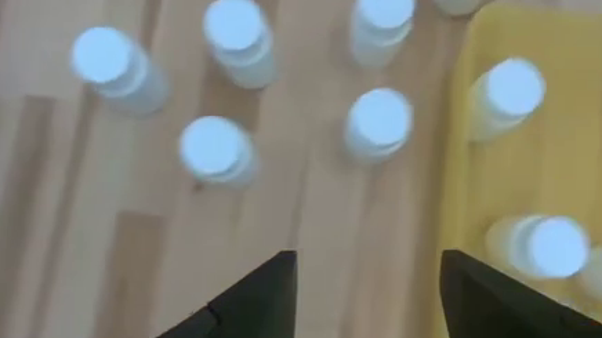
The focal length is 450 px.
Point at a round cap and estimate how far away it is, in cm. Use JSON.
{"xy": [235, 24], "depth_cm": 27.2}
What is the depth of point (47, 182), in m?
0.330
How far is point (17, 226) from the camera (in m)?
0.326
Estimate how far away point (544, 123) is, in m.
0.344
